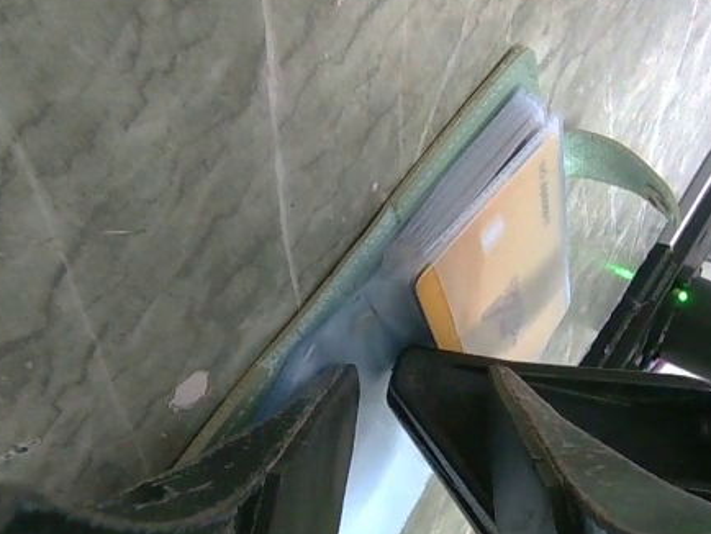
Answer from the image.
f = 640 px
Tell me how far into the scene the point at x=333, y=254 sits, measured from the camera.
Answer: ~13.6 cm.
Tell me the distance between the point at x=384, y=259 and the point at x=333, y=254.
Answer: ~1.3 cm.
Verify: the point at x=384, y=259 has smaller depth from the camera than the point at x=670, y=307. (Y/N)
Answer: Y.
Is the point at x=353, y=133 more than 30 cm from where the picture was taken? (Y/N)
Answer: N.
